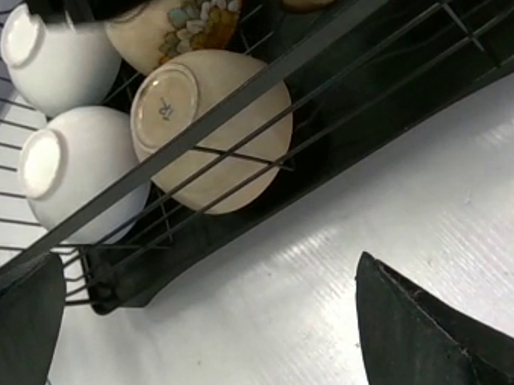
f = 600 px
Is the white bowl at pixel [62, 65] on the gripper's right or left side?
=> left
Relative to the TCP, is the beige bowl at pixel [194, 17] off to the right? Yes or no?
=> no
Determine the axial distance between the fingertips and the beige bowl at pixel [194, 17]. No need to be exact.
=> 29 cm
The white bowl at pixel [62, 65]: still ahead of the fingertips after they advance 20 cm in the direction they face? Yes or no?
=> yes
